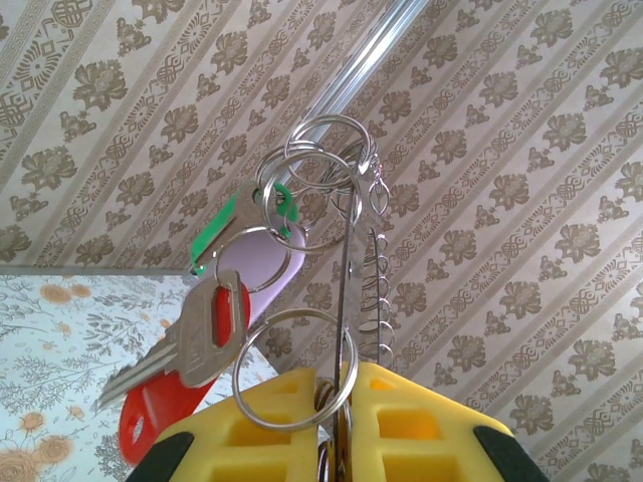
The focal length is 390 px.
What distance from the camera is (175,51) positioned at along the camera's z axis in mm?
537

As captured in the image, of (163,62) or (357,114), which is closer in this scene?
(163,62)

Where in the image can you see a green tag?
[206,237]

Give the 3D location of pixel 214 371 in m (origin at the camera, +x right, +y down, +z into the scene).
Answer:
(-0.026, 0.030, 0.091)

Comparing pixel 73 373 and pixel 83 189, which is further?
pixel 83 189

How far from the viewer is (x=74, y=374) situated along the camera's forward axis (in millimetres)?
488

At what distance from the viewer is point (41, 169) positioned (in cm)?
51.5

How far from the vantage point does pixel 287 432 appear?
6.5cm

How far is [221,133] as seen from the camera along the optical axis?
0.705m

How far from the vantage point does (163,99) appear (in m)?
0.575

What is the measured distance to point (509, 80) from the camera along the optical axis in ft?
2.379

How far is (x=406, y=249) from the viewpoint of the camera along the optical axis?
776 millimetres

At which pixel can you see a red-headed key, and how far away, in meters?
[186, 351], 0.095 meters

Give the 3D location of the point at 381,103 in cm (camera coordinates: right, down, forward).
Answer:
(11.8, -28.9, 81.9)

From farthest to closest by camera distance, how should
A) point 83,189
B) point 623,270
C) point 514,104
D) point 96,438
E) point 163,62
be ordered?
point 514,104, point 623,270, point 83,189, point 163,62, point 96,438

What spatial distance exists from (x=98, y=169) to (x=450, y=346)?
66.4cm

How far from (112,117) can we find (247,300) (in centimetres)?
55.0

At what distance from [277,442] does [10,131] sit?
1.833 feet

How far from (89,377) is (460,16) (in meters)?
0.887

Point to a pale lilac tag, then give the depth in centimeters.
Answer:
(270, 264), 11.9 centimeters
